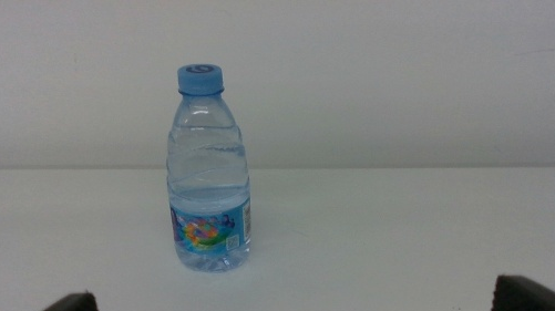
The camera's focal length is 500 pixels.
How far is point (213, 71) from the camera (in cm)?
34.1
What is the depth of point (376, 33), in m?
0.567
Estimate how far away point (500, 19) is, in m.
0.561
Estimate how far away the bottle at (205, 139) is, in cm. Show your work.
Physical size ≈ 16.1 cm
Edge pixels: (202, 64), (212, 272)
Apparent size = √((212 − 202)² + (272 − 64)²) = 208 px
Distance = focal length × physical size ÷ apparent size = 500 × 16.1 ÷ 208 = 38.7 cm
